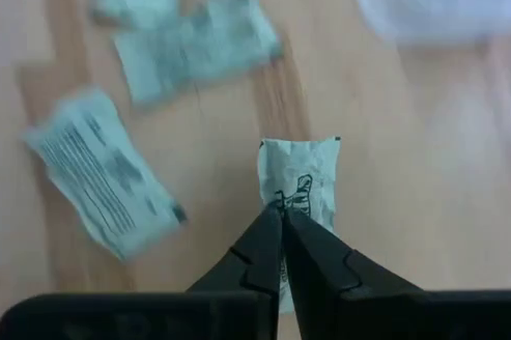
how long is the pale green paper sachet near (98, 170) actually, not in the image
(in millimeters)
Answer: 58 mm.
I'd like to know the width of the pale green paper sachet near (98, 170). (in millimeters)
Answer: 27 mm.
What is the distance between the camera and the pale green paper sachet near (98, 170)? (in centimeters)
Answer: 11.5 cm.
